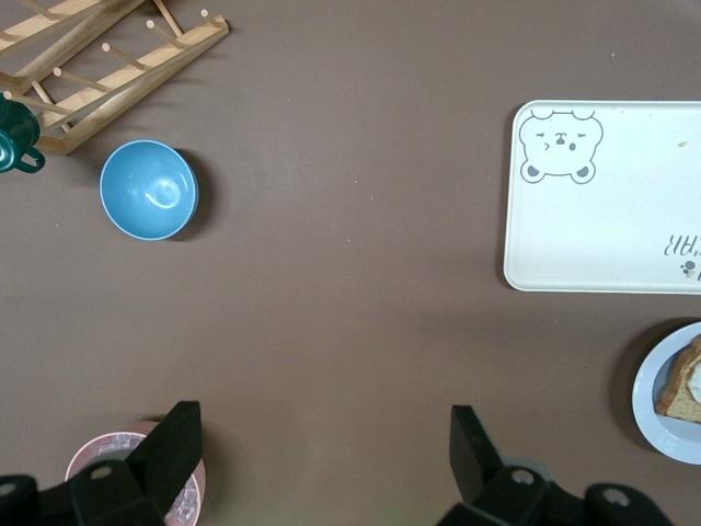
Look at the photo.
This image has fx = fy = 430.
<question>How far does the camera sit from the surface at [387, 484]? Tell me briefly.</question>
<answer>Around 68.0 centimeters.</answer>
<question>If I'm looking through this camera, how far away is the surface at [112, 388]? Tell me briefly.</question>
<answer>Close to 67.9 centimeters.</answer>
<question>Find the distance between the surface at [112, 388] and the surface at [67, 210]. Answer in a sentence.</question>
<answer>The distance is about 28.8 centimeters.</answer>
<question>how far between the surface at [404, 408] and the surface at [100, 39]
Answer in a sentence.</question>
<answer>The distance is about 71.1 centimeters.</answer>
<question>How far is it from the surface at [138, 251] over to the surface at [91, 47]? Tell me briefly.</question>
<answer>About 30.2 centimeters, straight-line.</answer>
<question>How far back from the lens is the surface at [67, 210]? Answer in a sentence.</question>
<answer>The depth is 64.3 centimeters.</answer>
